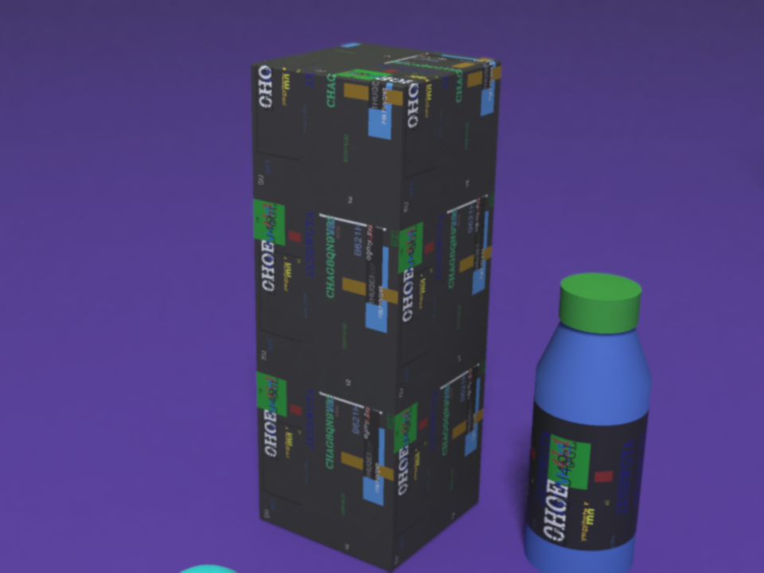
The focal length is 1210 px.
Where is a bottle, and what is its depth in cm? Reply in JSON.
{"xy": [588, 431], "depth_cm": 45.3}
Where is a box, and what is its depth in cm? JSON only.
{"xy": [372, 291], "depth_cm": 44.6}
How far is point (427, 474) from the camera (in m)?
0.49
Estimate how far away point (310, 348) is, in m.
0.47
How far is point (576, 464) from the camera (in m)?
0.46
